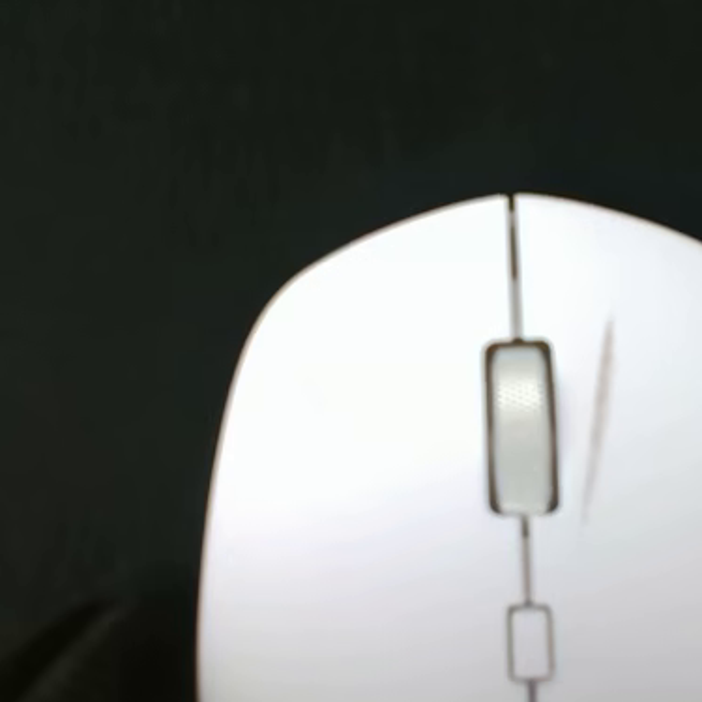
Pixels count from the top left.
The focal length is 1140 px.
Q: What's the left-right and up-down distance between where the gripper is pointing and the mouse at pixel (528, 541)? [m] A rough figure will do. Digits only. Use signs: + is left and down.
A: 0.00, -0.02
